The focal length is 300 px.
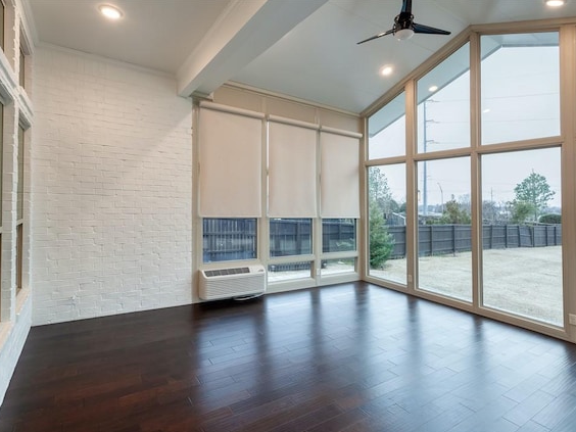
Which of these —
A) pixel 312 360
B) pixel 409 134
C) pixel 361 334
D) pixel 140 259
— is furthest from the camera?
pixel 409 134

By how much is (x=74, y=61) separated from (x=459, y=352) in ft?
16.9

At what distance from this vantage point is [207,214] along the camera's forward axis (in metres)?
4.32

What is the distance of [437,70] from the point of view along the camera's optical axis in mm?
4591

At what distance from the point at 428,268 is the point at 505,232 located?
119 centimetres

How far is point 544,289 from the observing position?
139 inches

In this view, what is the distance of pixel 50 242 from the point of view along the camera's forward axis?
11.2ft

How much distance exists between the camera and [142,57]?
3.71 metres

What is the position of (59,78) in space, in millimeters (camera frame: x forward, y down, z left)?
(3460, -1562, 2587)

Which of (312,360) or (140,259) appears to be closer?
(312,360)

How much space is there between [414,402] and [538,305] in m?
2.51

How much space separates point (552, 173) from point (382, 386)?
3129 mm

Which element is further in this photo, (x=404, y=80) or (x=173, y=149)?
(x=404, y=80)

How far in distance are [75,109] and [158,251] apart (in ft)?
6.34

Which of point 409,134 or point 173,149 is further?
point 409,134

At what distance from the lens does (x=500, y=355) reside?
9.22 ft

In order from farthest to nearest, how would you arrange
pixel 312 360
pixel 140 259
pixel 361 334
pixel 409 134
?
pixel 409 134 > pixel 140 259 > pixel 361 334 > pixel 312 360

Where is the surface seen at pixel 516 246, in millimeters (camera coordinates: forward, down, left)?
(3817, 386, -2868)

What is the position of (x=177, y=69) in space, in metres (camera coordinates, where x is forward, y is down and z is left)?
(4.04, -1.94, 1.47)

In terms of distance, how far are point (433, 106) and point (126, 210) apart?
464 centimetres

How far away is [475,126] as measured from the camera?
13.4 ft

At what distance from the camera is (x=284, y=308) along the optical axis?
163 inches

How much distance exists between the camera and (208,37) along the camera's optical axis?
10.5ft
